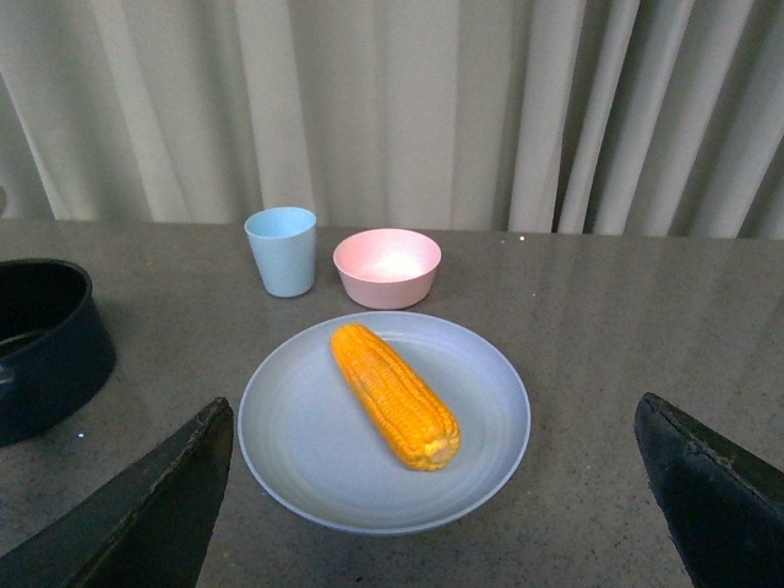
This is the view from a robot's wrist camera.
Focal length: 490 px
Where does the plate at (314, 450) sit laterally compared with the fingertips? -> Roughly 0.068 m left.
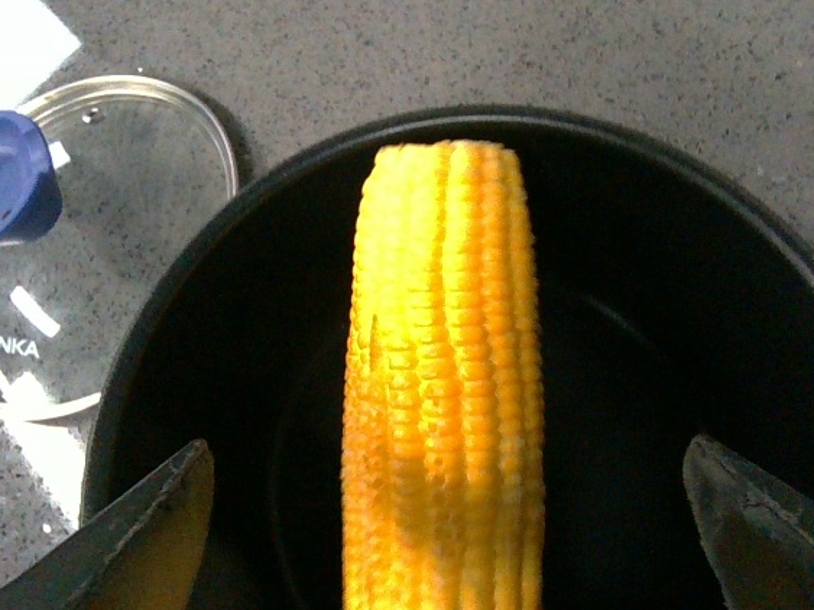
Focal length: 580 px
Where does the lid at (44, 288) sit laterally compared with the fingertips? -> Roughly 0.165 m left.
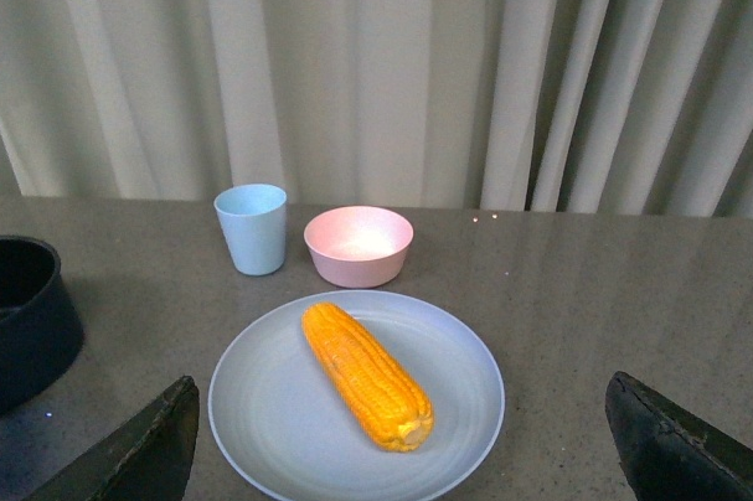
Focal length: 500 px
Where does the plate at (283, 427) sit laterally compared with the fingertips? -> Roughly 0.067 m left.
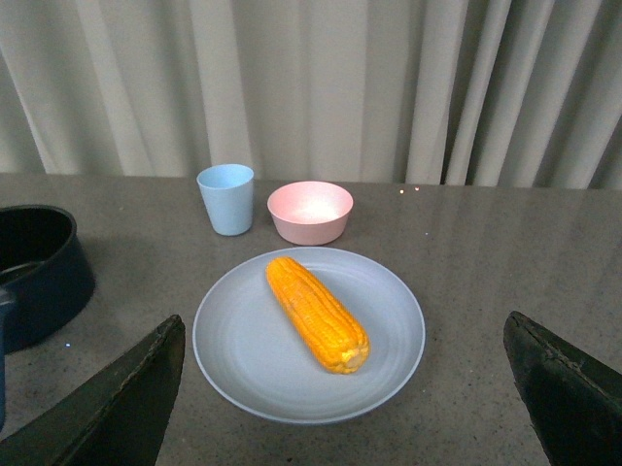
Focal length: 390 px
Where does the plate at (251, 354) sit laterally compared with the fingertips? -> Roughly 0.067 m left.
